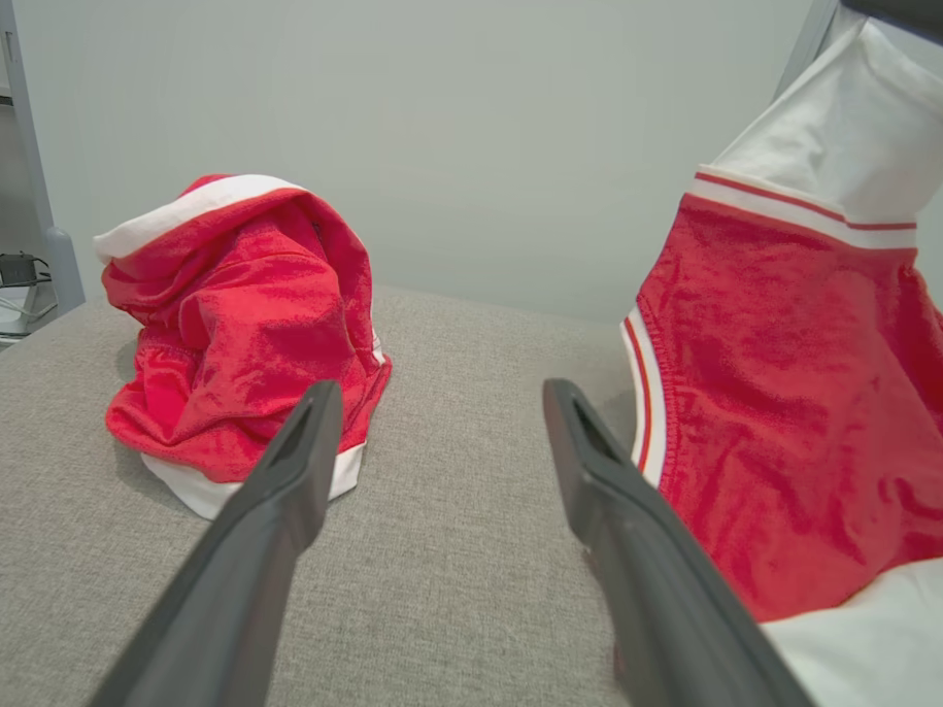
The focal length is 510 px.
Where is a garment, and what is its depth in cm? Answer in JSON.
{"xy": [236, 272], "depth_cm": 23.8}
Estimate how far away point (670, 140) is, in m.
0.641
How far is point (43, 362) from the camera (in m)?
0.307
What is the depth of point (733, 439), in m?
0.256
